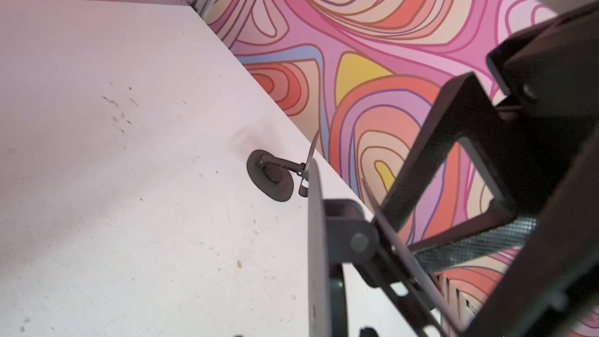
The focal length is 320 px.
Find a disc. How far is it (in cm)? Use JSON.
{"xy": [271, 178], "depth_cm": 47.0}
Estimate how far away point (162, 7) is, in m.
0.56
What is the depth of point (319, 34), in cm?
60.8
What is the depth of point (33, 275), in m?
0.23
